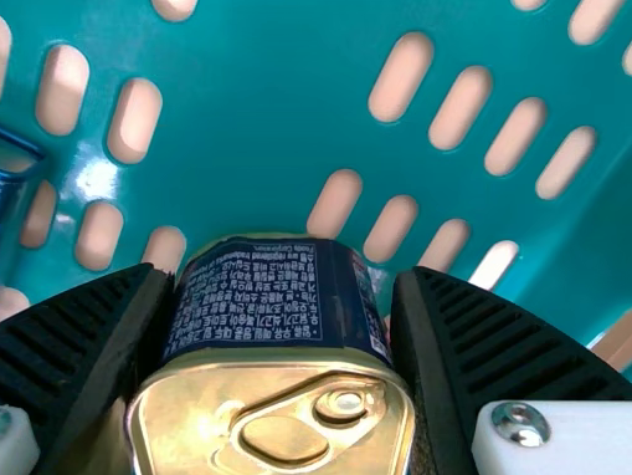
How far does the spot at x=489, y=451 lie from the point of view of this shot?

Roughly 6.4 cm.

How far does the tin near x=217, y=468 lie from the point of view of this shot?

Roughly 10.1 cm.

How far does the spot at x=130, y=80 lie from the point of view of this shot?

Roughly 11.6 cm.

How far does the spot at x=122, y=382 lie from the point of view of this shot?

Roughly 8.9 cm.

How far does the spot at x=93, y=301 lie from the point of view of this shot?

Roughly 10.4 cm.

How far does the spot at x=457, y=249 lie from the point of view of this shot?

Roughly 14.4 cm.

